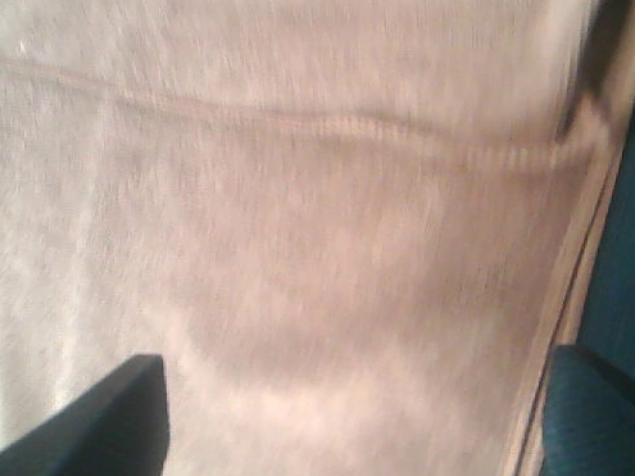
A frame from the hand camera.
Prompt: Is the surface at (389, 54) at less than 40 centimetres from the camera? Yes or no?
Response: yes

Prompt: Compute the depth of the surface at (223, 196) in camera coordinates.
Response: 23.2 centimetres

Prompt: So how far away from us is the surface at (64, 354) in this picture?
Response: 28.6 centimetres

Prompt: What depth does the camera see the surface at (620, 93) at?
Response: 15.7 centimetres

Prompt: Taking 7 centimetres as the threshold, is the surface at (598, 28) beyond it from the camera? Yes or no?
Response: yes

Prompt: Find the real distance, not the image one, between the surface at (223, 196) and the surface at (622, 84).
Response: 13.5 centimetres

